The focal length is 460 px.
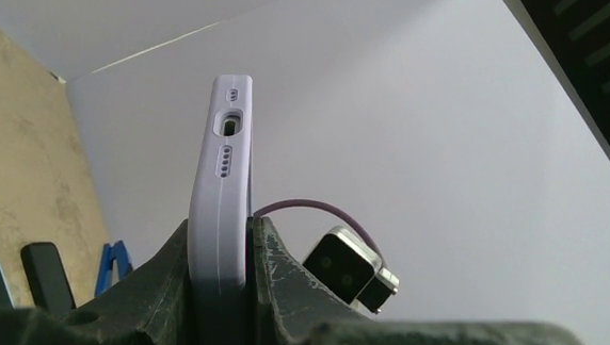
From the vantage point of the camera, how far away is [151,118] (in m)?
0.91

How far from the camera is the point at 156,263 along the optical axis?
0.10 metres

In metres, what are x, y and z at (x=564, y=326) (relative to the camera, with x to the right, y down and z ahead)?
(0.440, 0.262, 0.847)

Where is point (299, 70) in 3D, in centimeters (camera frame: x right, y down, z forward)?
(-1.4, -20.9, 93.5)

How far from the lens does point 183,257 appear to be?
0.10 metres

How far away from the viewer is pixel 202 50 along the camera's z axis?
942 mm

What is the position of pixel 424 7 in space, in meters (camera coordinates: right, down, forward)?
(0.248, -0.345, 0.972)

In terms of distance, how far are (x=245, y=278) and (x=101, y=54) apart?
0.92 meters

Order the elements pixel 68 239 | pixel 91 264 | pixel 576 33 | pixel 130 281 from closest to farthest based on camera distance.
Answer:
pixel 130 281 < pixel 68 239 < pixel 91 264 < pixel 576 33

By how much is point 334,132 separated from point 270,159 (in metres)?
0.14

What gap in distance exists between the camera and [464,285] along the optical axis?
2.811ft

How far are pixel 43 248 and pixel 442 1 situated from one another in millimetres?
876

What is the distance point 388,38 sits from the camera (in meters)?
0.95

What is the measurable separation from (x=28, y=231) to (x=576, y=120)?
0.96 m

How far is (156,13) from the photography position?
83.8 cm

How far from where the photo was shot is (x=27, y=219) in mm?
543

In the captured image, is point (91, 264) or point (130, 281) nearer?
point (130, 281)

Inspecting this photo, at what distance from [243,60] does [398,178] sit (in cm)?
39.2

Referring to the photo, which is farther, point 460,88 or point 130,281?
point 460,88

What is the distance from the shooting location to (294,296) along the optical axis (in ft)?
0.28

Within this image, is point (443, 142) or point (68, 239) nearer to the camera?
point (68, 239)

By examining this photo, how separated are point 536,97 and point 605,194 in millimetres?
212

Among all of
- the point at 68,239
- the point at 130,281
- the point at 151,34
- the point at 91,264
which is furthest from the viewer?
the point at 151,34
